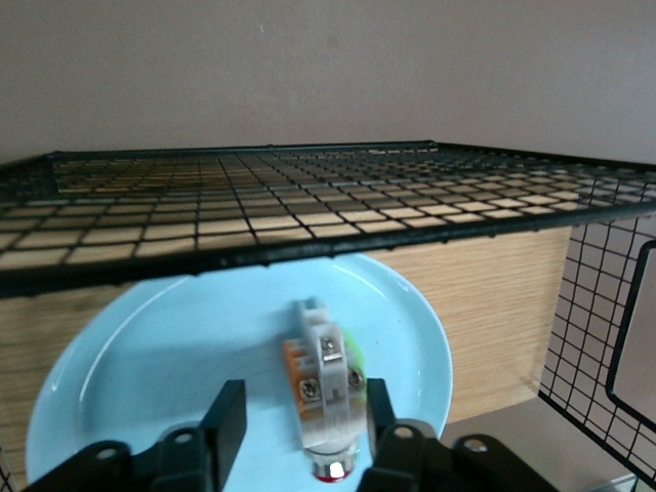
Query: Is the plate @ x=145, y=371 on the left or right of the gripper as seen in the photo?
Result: left
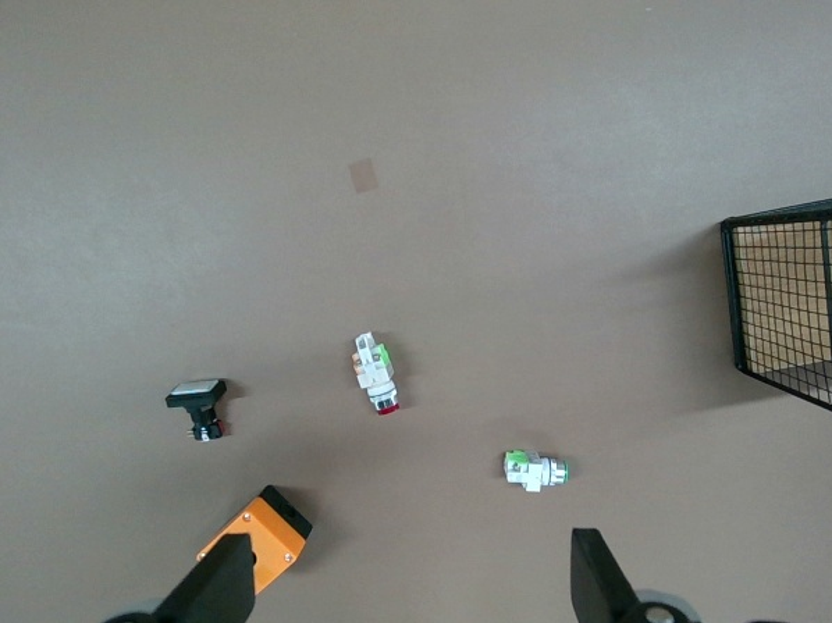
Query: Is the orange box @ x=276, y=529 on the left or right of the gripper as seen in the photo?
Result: left
